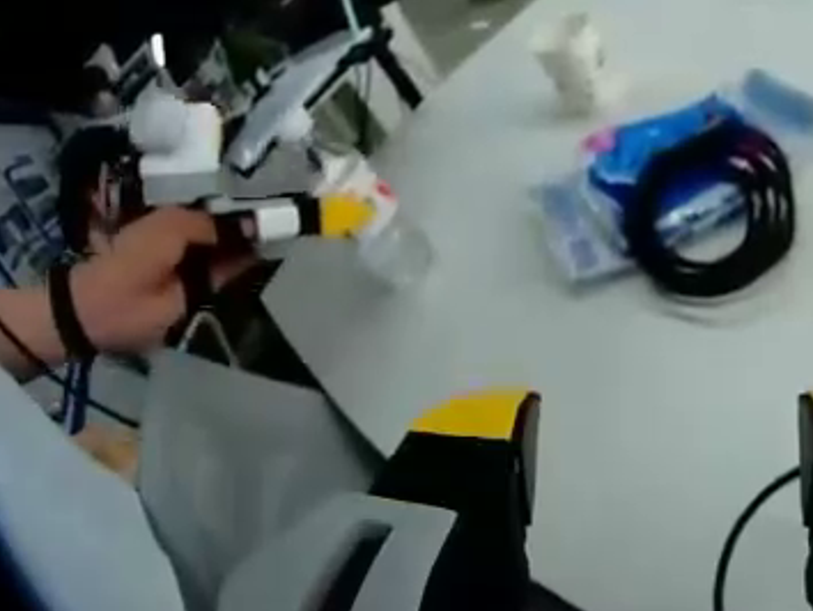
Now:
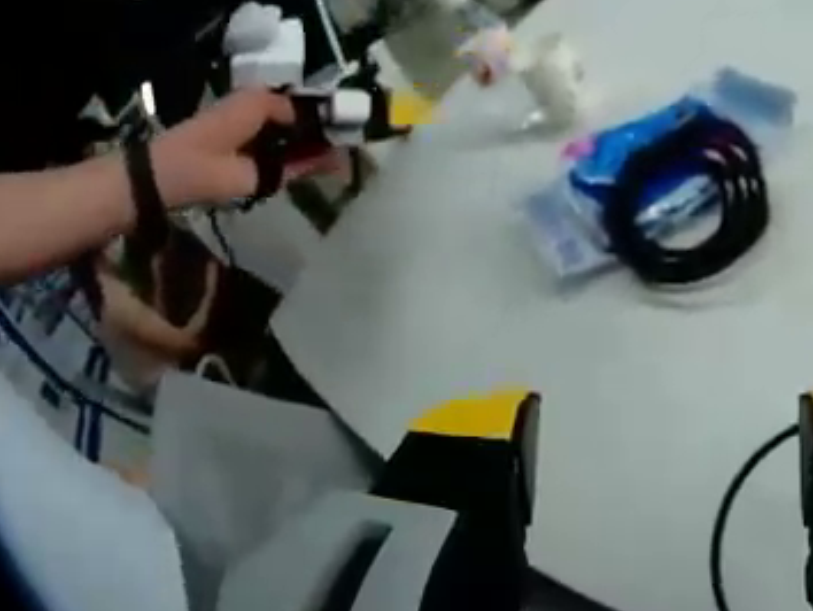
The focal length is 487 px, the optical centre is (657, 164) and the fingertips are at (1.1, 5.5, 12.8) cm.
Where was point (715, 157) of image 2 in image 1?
[743, 166]
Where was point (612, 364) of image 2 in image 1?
[621, 373]
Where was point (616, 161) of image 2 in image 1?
[638, 161]
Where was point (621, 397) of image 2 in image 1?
[630, 410]
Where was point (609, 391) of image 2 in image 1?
[618, 403]
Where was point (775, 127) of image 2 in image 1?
[805, 137]
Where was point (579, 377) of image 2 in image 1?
[588, 385]
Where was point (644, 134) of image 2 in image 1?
[668, 134]
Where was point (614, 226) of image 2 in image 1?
[632, 230]
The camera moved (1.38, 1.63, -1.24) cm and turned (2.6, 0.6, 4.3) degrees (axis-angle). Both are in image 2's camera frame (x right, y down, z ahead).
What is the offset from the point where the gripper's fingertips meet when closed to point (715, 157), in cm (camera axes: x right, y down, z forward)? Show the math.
Same point in image 1: (743, 166)
Lens distortion: small
Without the rotation = (743, 166) rotated by (-2.6, -0.6, -4.3) degrees = (739, 182)
Shift in y = 182 - 157 = 25 px
Pixels from centre = 182 - 164 = 18 px
Depth = (focal length * move down - pixels from centre * move ahead) / shift = (487 * 1.63 - 18 * (-1.24)) / 25 = (793.81 - (-22.32)) / 25 = 816.13 / 25 = 32.6 cm
Right of the camera = (x - centre x) * depth / focal length = (715 - 657) * 32.6 / 487 = 3.9 cm
Down from the camera = (y - centre y) * depth / focal length = (157 - 164) * 32.6 / 487 = -0.5 cm
Offset = (right, down, depth) - fingertips = (3.9, -0.5, 32.6) - (1.1, 5.5, 12.8) = (2.8, -6.0, 19.8) cm
Between the fingers? no
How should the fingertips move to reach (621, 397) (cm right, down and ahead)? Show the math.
Same point in image 1: (630, 410)
Lens distortion: too large to triangulate
Estimated depth: about 24.5 cm
Right of the camera: about -2.0 cm
Down from the camera: about 12.7 cm
Offset = (right, down, depth) - fingertips = (-2.0, 12.7, 24.5) - (1.1, 5.5, 12.8) = (-3.1, 7.2, 11.7) cm
Between the fingers? no
